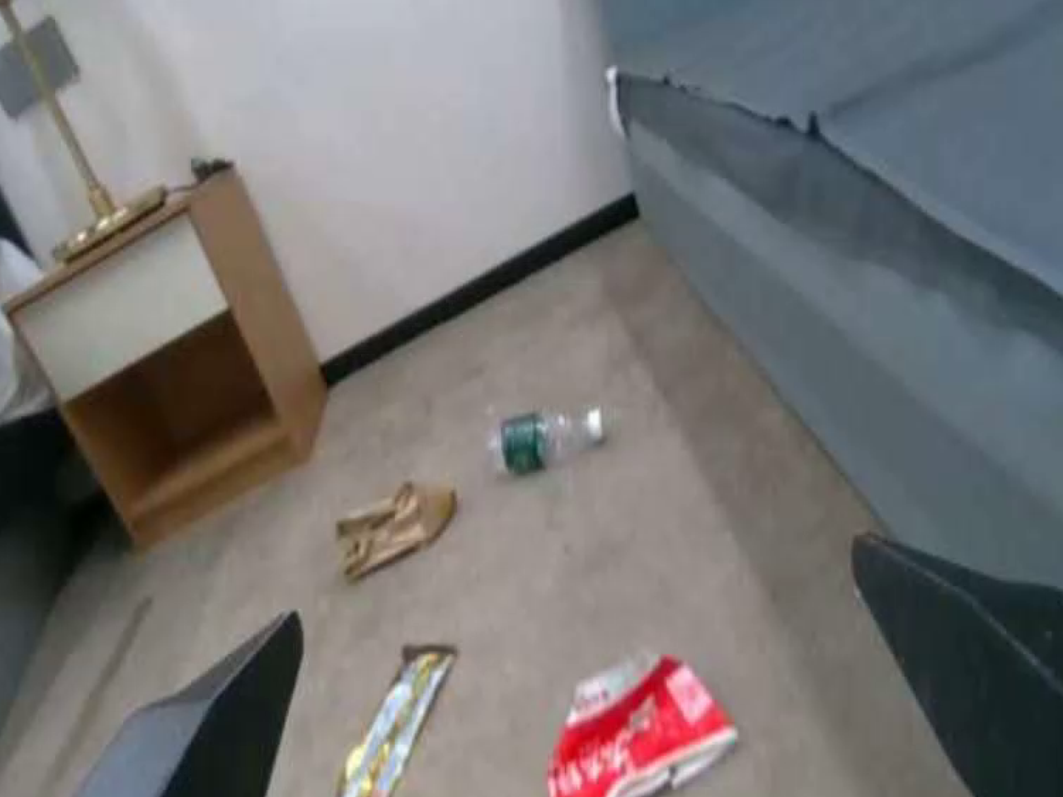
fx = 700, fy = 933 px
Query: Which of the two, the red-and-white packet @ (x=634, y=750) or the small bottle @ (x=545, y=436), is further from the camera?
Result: the small bottle
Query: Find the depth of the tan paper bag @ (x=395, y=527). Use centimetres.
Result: ~99.0 cm
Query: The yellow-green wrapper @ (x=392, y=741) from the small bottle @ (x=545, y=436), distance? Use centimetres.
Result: ~39.7 cm
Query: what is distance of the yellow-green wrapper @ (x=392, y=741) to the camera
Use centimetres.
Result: ~73.2 cm
